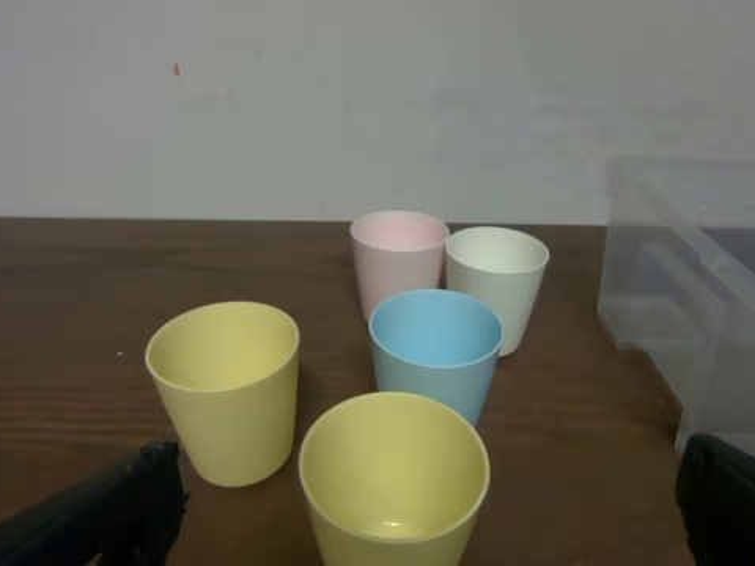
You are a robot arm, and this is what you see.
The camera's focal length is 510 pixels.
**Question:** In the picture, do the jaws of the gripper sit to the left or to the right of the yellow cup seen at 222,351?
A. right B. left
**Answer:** A

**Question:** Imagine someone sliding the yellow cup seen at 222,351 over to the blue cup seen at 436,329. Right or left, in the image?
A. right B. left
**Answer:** A

